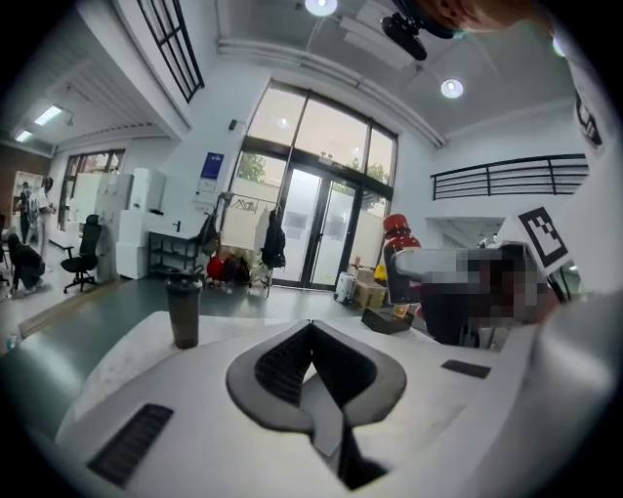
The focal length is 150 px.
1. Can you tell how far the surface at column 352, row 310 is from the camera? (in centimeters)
242.7cm
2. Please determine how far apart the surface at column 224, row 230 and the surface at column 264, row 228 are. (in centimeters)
80.0cm
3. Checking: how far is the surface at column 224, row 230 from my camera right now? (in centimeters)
233.9cm
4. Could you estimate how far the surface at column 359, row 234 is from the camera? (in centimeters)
318.9cm
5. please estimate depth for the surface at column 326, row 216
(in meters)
2.929m
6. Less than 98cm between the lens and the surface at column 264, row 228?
No
